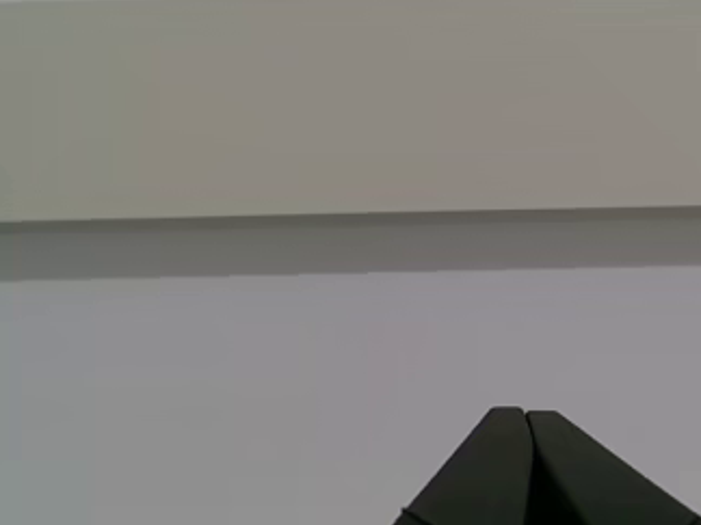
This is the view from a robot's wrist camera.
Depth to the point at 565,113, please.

17.3 inches

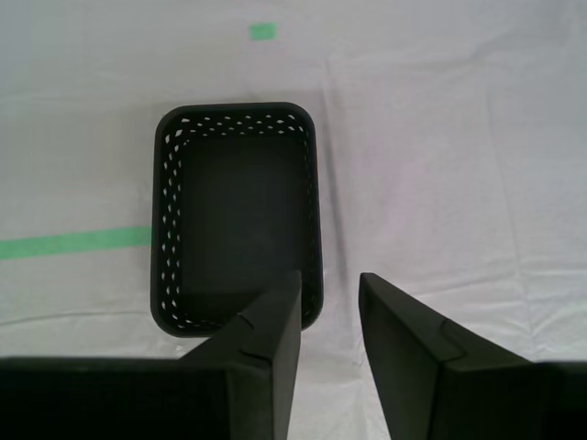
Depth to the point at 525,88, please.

14.6 inches

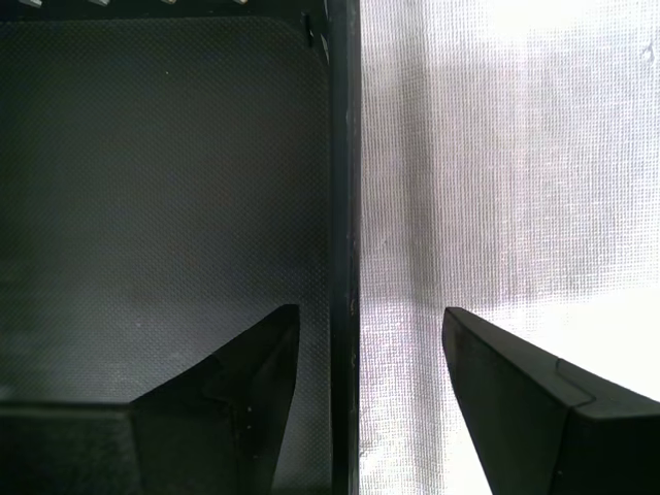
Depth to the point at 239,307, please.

5.0 inches

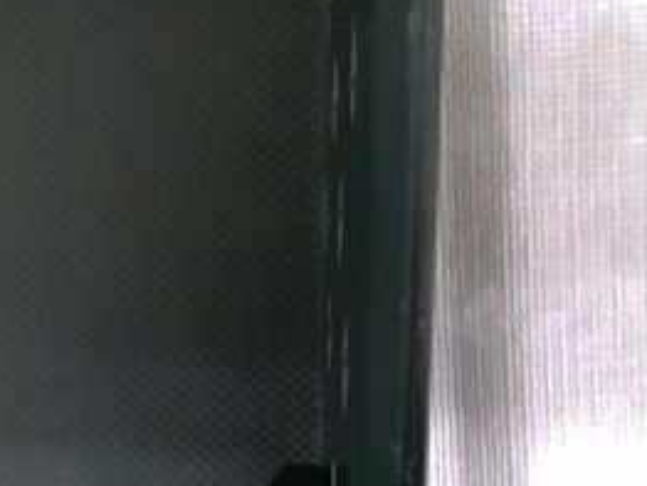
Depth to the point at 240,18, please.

4.9 inches

